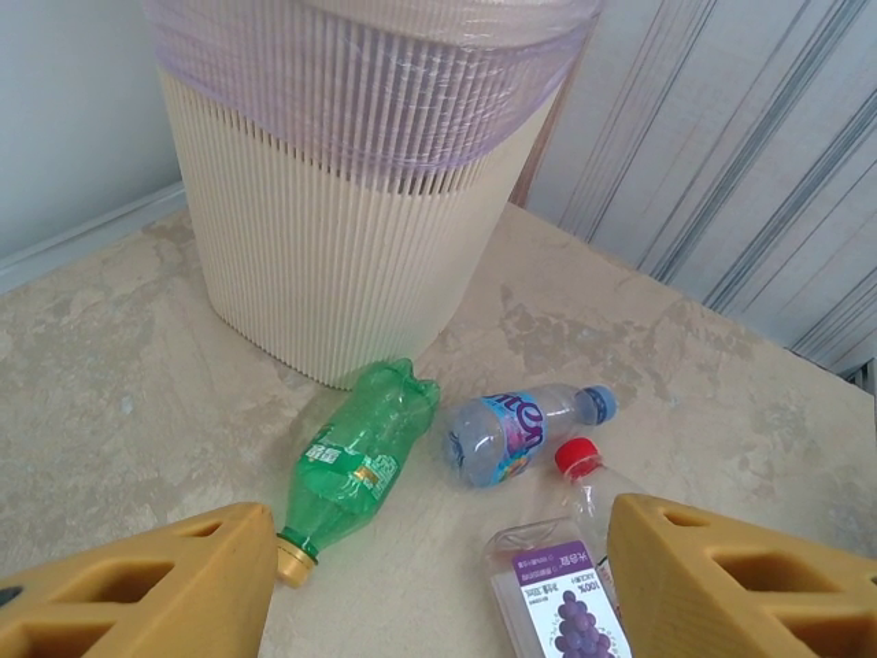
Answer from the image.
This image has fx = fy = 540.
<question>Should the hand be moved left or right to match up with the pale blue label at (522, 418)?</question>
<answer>right</answer>
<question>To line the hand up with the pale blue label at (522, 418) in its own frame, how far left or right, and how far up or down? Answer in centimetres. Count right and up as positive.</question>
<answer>(5.9, -14.6)</answer>
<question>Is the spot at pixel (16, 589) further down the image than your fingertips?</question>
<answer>yes</answer>
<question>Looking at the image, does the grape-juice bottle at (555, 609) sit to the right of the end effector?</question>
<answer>yes</answer>
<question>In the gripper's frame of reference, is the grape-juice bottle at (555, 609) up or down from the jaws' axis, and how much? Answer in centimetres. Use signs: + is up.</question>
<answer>-21.4</answer>
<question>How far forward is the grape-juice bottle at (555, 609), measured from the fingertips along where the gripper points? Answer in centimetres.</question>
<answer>13.8</answer>
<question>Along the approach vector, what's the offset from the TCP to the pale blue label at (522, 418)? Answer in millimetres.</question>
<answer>233</answer>
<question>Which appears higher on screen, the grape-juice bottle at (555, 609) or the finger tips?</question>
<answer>the finger tips</answer>
